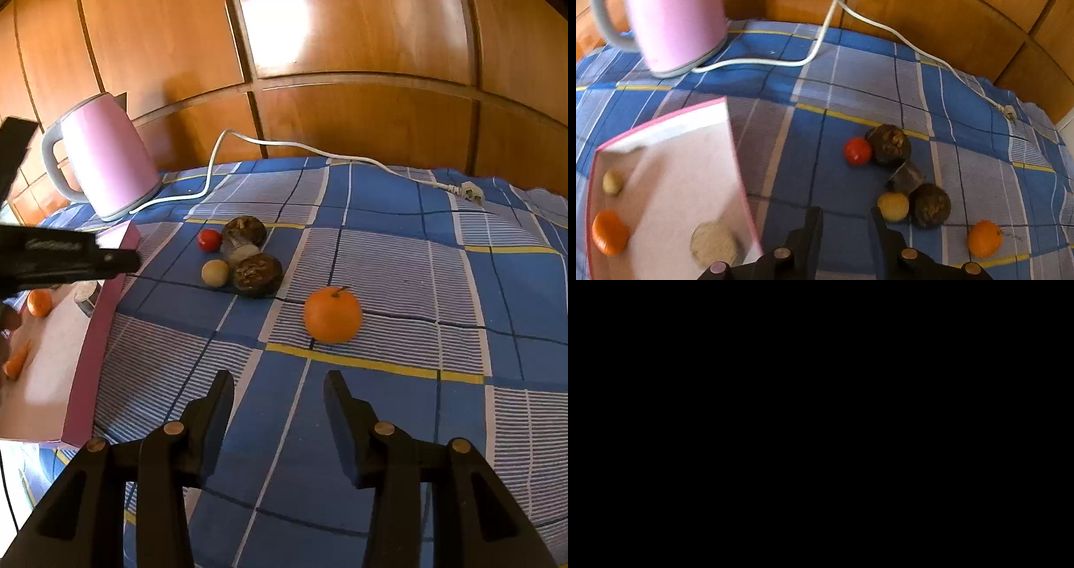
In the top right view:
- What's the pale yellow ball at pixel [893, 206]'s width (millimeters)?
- approx. 27 mm
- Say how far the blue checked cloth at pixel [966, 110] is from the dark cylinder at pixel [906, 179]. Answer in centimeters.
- approx. 20.3 cm
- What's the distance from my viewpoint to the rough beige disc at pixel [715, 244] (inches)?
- approx. 4.4 in
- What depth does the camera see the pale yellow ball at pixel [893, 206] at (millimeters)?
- approx. 171 mm
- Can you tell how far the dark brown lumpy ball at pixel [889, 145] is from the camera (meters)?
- approx. 0.199 m
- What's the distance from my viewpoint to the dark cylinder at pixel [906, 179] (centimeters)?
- approx. 18.1 cm
